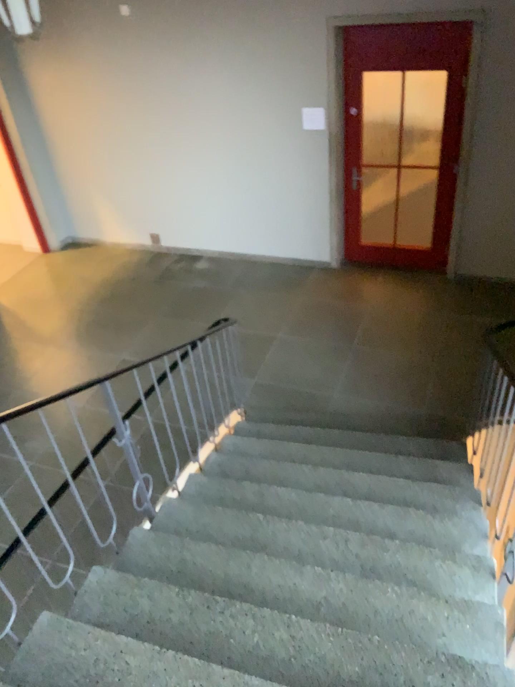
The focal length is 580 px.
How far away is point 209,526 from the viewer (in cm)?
282

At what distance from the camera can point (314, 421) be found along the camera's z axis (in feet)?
14.4

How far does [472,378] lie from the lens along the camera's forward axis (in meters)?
4.49

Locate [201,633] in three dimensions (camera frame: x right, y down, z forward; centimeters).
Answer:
(-20, 108, 209)

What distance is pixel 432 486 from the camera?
327 cm

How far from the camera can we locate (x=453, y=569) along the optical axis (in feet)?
8.29

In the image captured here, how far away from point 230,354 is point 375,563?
212 cm

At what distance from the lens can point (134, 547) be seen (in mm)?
2604

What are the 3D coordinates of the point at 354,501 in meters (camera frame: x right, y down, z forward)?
(0.53, 0.89, 3.10)

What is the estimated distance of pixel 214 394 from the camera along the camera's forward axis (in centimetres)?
416

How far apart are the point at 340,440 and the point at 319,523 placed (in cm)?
119

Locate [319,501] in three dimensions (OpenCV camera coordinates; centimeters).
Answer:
(34, 89, 310)

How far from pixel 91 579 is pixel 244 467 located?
4.60 ft

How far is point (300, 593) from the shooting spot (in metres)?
2.32

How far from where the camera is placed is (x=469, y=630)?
2.14 m

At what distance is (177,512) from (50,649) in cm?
105

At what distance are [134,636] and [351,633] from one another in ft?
2.63
